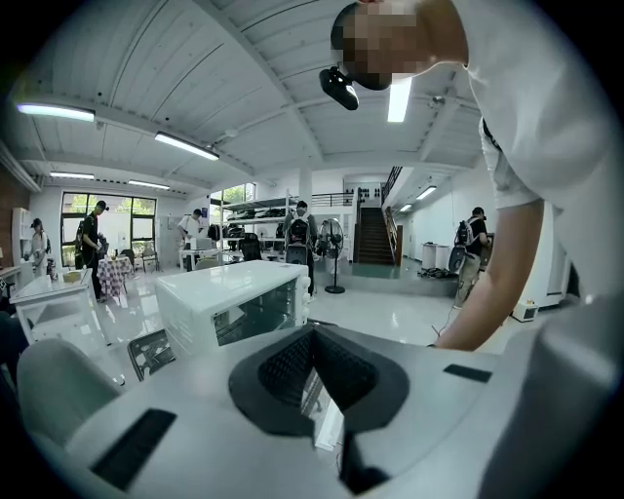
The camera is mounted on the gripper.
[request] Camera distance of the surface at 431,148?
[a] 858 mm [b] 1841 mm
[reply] [b] 1841 mm
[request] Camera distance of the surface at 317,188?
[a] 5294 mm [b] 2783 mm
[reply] [a] 5294 mm
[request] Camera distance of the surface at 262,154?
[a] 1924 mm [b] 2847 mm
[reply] [b] 2847 mm
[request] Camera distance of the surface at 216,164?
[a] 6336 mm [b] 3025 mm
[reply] [b] 3025 mm
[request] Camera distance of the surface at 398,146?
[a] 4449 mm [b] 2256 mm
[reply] [b] 2256 mm
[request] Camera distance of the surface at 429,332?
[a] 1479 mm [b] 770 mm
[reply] [a] 1479 mm
